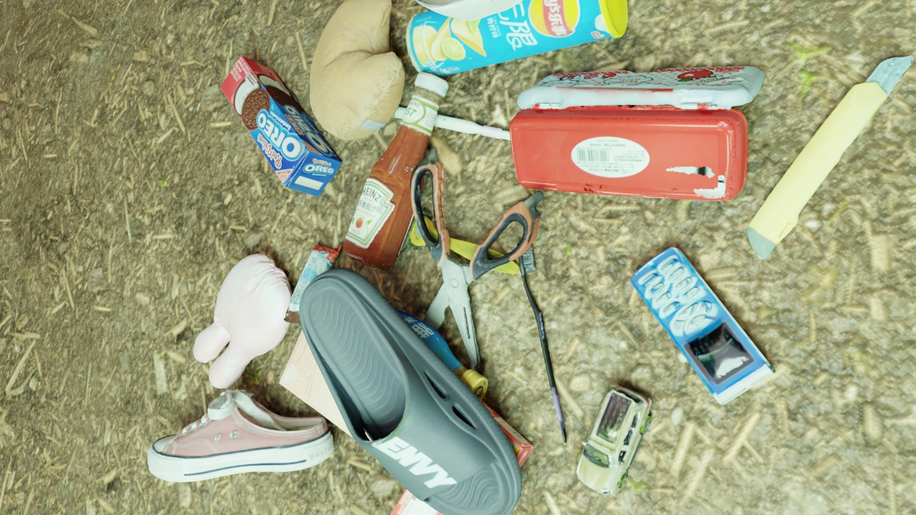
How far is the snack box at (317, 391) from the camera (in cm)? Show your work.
Opposite edges: (300, 332), (349, 434)
True span ≈ 12.2 cm
Span in pixels = √((349 - 300)² + (434 - 332)²) = 113 px
Focal length ≈ 660 px
Depth = focal length × true span / span in pixels = 660 × 12.2 / 113 = 71.3 cm
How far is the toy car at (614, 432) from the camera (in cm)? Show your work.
Opposite edges: (634, 390), (591, 489)
True span ≈ 8.9 cm
Span in pixels = √((634 - 591)² + (489 - 390)²) = 108 px
Depth = focal length × true span / span in pixels = 660 × 8.9 / 108 = 54.4 cm
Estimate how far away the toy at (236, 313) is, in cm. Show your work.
Opposite edges: (274, 260), (213, 387)
True span ≈ 16.8 cm
Span in pixels = √((274 - 213)² + (387 - 260)²) = 141 px
Depth = focal length × true span / span in pixels = 660 × 16.8 / 141 = 78.6 cm
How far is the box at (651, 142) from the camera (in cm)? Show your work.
Opposite edges: (510, 133), (747, 133)
True span ≈ 20.9 cm
Span in pixels = 747 - 510 = 237 px
Depth = focal length × true span / span in pixels = 660 × 20.9 / 237 = 58.2 cm
